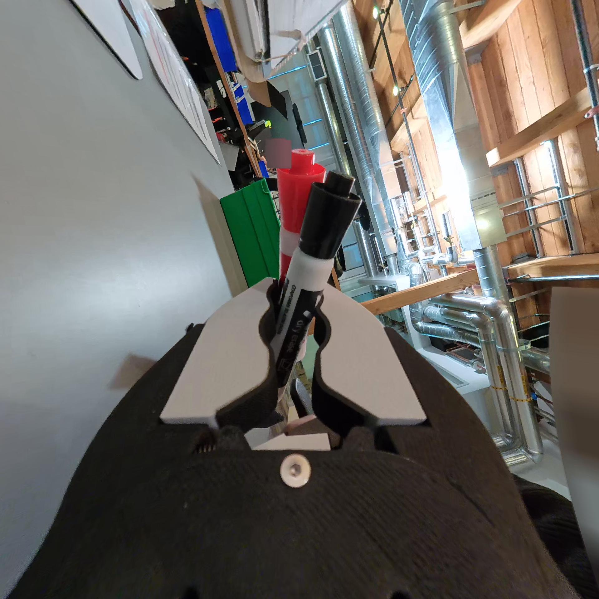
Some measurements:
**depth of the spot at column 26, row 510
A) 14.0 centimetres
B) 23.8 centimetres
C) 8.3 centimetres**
C

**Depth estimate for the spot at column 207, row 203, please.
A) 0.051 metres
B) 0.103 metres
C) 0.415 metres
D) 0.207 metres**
C

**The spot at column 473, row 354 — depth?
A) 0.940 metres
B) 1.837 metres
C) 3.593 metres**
C

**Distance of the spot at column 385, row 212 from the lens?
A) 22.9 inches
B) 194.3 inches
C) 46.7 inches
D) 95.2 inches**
B

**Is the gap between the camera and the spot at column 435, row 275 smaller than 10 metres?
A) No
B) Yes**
B

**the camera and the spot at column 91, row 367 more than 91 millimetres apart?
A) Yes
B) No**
A

